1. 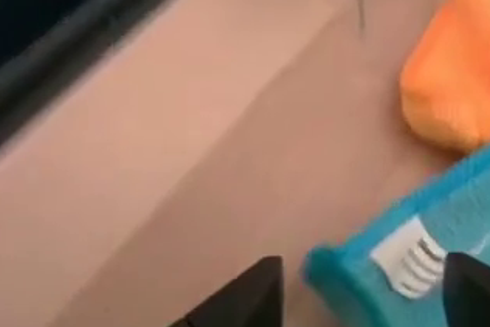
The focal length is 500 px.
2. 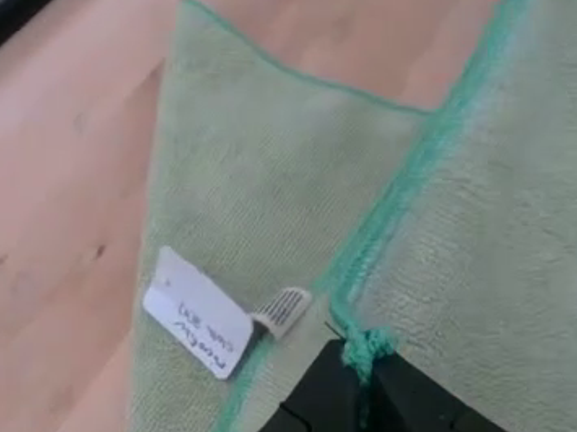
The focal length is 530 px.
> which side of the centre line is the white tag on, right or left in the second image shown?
left
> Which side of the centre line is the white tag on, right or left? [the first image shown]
right
